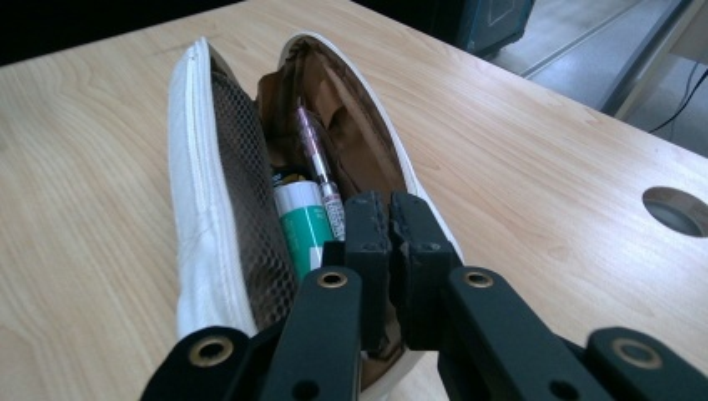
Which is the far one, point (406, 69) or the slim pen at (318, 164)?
point (406, 69)
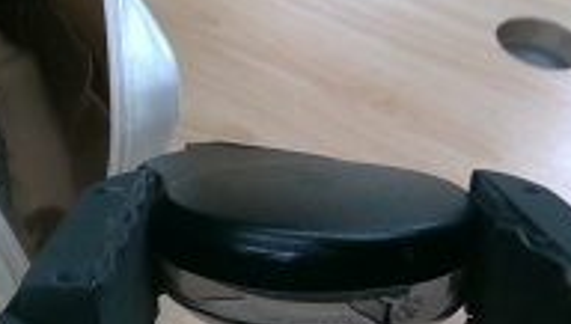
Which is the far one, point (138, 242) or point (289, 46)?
point (289, 46)
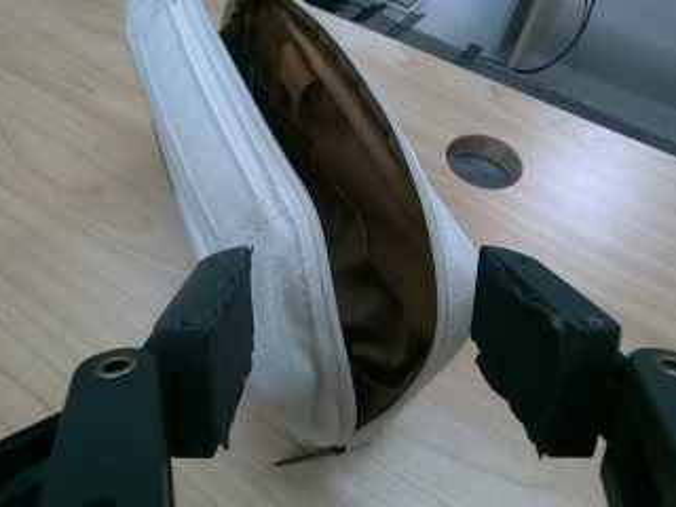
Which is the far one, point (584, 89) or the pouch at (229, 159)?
point (584, 89)
